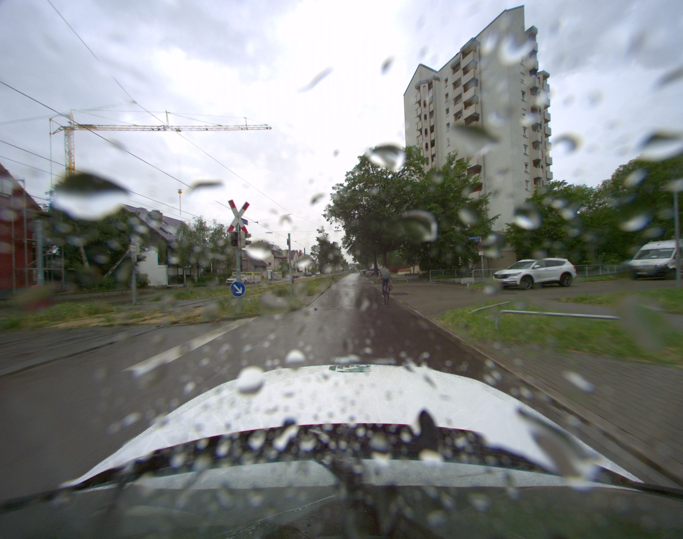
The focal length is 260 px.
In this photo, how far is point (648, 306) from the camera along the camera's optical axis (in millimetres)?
7323

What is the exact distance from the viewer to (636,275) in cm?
1720

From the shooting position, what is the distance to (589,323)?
500cm

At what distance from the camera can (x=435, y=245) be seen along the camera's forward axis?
93.6ft

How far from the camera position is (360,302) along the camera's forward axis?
1204cm

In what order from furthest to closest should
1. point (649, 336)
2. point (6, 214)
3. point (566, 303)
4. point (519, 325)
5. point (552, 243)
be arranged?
point (552, 243) → point (6, 214) → point (566, 303) → point (519, 325) → point (649, 336)

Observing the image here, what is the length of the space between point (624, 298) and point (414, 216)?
15758mm

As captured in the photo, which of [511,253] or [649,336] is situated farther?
[511,253]

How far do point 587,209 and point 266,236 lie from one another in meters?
42.9

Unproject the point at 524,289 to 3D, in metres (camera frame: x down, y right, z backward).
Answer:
(1.21, 10.13, -14.51)

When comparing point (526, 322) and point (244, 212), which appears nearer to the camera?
point (526, 322)

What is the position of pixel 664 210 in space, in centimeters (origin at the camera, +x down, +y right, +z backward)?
(-417, 2340, -1876)

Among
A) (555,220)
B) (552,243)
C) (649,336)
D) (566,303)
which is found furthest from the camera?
(552,243)

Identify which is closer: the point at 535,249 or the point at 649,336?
the point at 649,336

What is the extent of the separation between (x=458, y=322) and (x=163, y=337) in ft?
23.6

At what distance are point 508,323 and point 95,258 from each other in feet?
108

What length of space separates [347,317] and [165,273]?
36.4 meters

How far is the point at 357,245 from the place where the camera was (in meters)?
42.4

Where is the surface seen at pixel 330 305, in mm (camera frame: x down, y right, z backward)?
(1616, -678, -11107)

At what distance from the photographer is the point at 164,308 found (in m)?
12.2

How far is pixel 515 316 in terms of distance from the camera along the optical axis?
6.31 meters

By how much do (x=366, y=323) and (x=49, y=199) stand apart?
27.3 meters

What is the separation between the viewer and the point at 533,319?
5.78 meters
